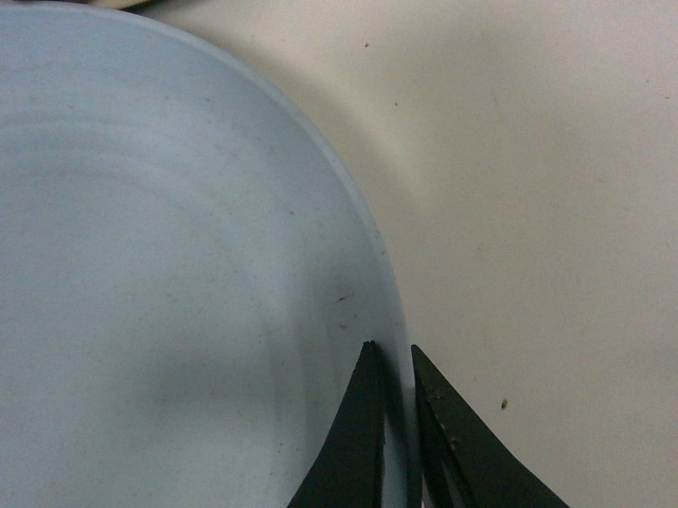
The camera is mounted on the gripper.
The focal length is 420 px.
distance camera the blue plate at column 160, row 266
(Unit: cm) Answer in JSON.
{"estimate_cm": 12}
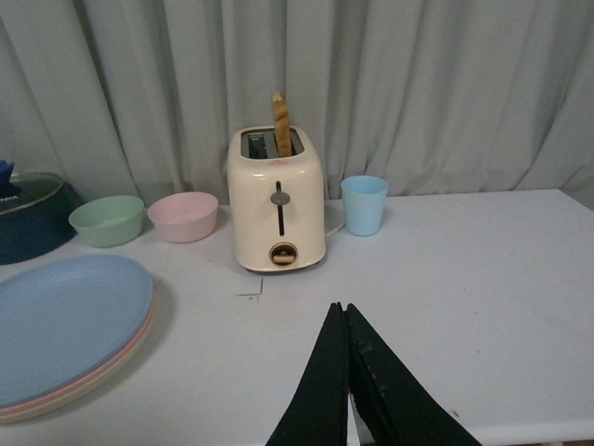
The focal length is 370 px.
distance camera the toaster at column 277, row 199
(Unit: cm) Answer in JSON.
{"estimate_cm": 45}
